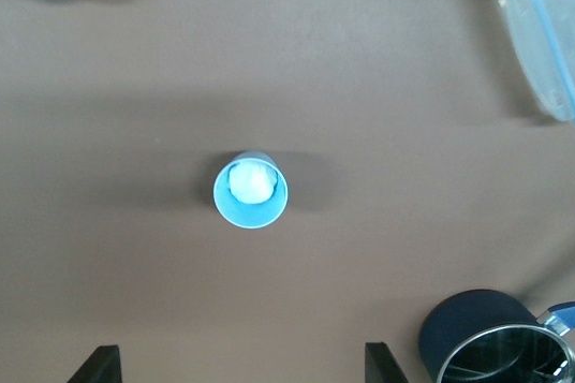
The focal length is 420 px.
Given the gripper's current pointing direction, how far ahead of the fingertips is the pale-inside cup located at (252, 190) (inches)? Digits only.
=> 13.1
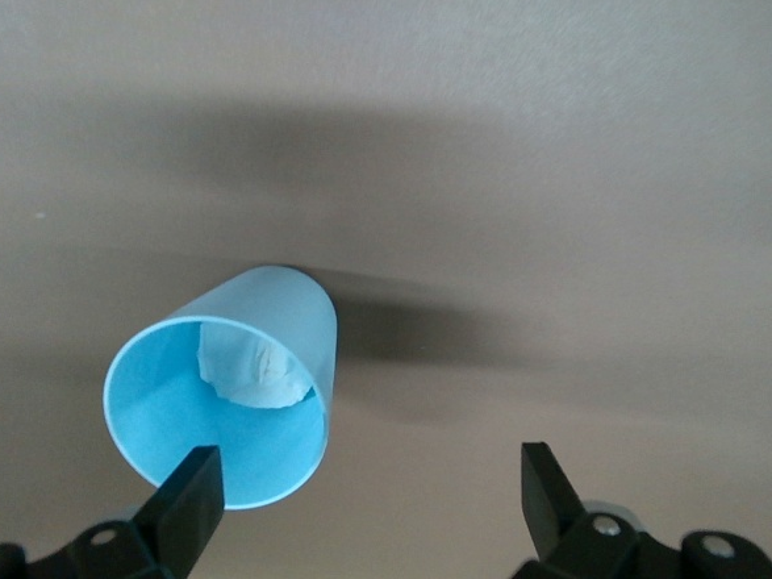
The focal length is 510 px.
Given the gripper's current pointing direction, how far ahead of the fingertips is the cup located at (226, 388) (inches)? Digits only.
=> 2.7
